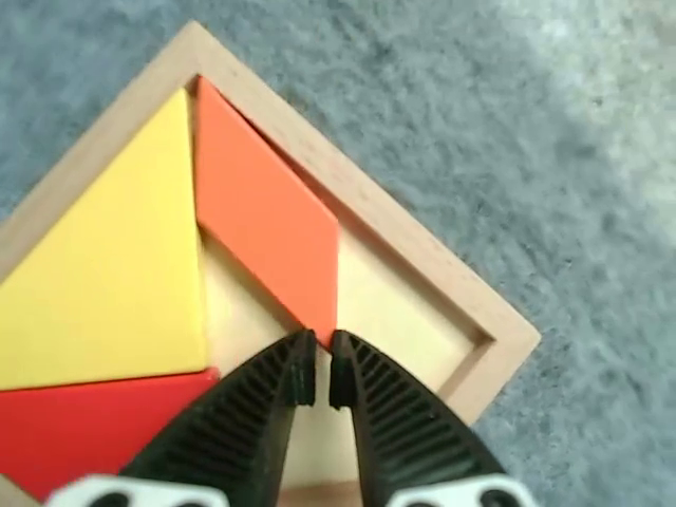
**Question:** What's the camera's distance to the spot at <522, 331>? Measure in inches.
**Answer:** 5.1 in, roughly.

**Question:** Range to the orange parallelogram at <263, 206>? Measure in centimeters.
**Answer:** 11.8 cm or so.

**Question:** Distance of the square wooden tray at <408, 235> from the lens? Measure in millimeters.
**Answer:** It's roughly 125 mm from the lens.

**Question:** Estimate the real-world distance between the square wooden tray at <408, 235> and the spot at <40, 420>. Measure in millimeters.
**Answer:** Somewhere around 100 mm.

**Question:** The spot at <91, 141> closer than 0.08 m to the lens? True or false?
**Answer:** false

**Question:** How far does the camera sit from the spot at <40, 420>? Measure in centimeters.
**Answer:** Its depth is about 11.2 cm.

